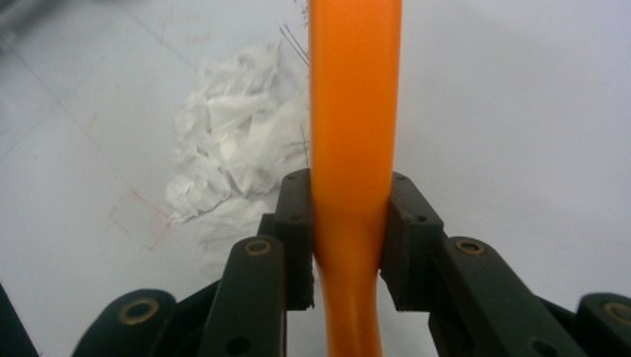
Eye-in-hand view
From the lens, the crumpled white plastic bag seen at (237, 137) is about 8.3 inches away.
